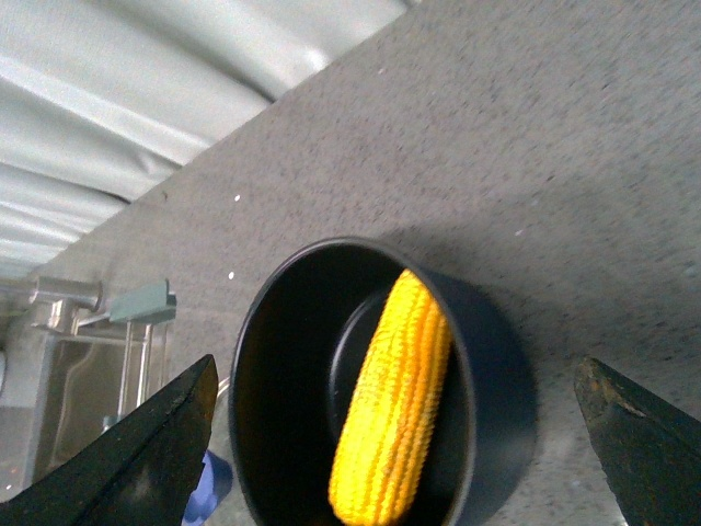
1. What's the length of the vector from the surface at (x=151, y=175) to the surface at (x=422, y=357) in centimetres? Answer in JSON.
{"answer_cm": 55.3}
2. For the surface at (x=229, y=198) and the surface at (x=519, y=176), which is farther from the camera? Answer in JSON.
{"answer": "surface at (x=229, y=198)"}
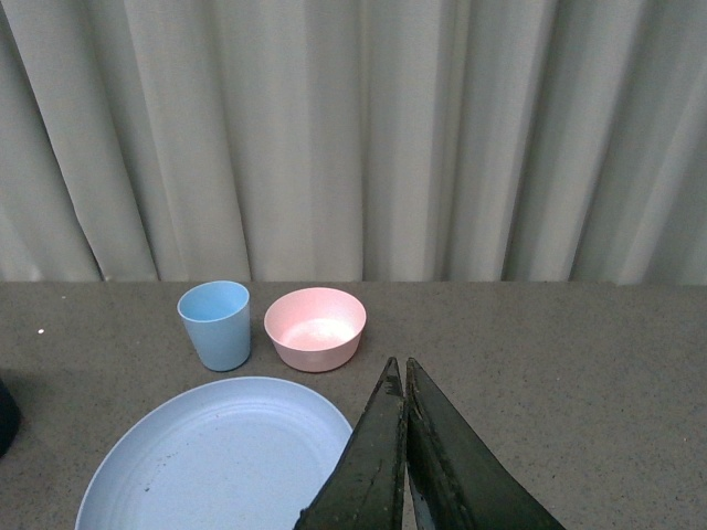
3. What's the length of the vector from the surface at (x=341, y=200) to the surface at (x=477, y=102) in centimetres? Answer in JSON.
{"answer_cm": 22.0}
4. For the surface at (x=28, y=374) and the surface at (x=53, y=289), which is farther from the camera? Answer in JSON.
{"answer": "surface at (x=53, y=289)"}
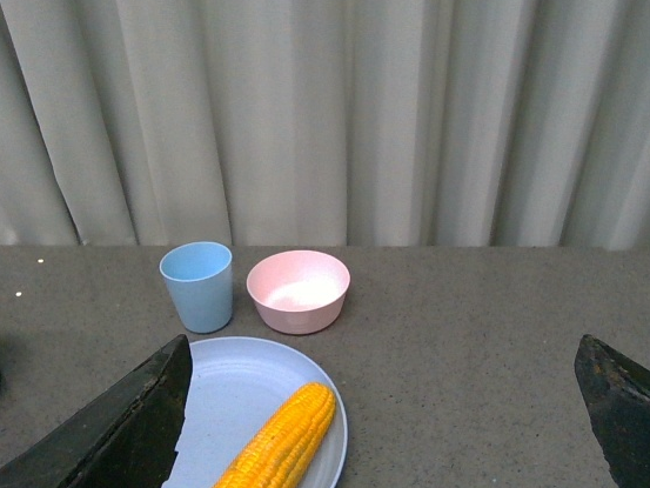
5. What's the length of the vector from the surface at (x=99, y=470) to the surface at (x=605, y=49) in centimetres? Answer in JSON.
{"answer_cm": 66.4}
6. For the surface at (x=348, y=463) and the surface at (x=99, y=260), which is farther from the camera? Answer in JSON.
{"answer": "surface at (x=99, y=260)"}
